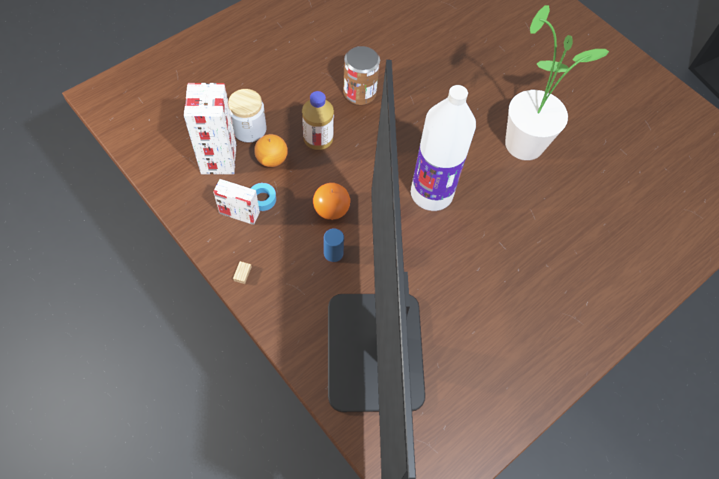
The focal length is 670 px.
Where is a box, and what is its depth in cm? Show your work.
Location: (237, 201)
Opposite edges: (214, 194), (258, 208)
Span in pixels = sqrt((258 - 214)**2 + (208 - 194)**2) = 46 px
Actual span ~ 8.7 cm
Distance = focal length * actual span / span in pixels = 670 * 8.7 / 46 = 126.7 cm
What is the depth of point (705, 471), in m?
1.761
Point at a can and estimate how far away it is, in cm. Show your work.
Location: (361, 75)
Opposite edges: (361, 46), (361, 104)
Span in pixels = 104 - 46 = 58 px
Actual span ~ 12.2 cm
Distance = focal length * actual span / span in pixels = 670 * 12.2 / 58 = 140.9 cm
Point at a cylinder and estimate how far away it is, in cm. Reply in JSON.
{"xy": [333, 245], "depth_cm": 124.3}
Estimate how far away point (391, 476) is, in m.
0.871
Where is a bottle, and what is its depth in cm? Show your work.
Location: (317, 122)
Opposite edges: (302, 120), (332, 120)
Span in pixels = 332 - 302 = 30 px
Actual span ~ 6.0 cm
Distance = focal length * actual span / span in pixels = 670 * 6.0 / 30 = 134.0 cm
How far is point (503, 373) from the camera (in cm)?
121.3
